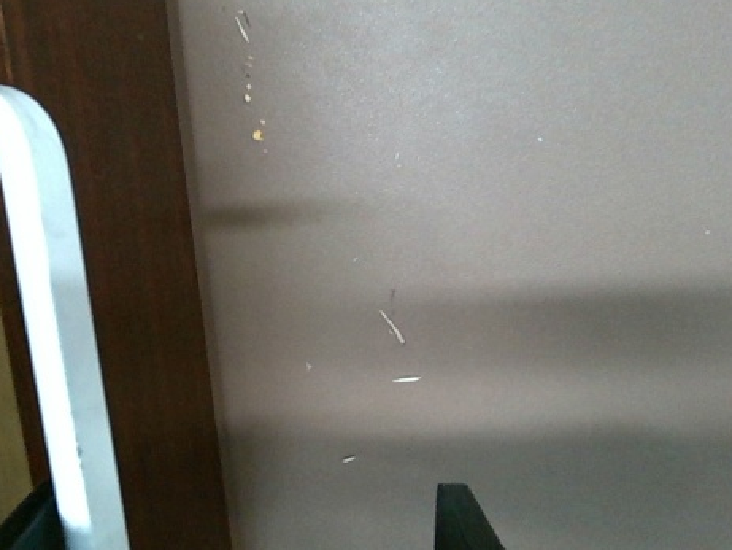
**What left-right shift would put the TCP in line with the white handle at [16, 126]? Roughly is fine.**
4 cm to the left

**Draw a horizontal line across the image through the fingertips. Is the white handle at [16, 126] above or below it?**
above

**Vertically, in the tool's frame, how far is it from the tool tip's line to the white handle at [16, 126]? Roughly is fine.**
9 cm up

